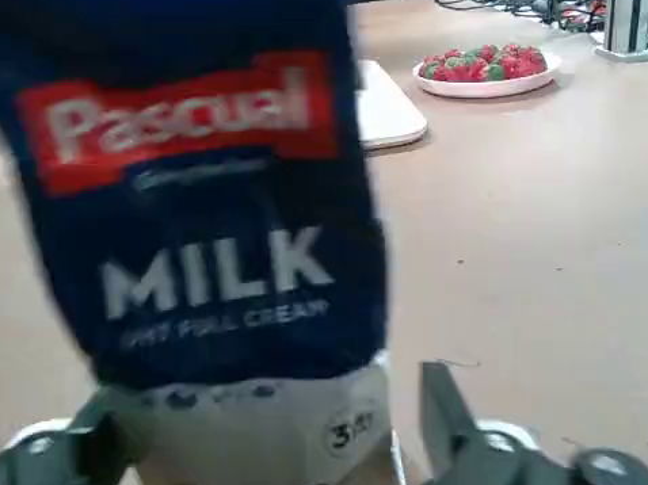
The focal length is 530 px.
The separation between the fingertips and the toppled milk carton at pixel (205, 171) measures 0.089 metres.
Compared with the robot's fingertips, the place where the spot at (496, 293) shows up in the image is higher.
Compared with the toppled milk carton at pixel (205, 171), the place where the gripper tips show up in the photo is lower.
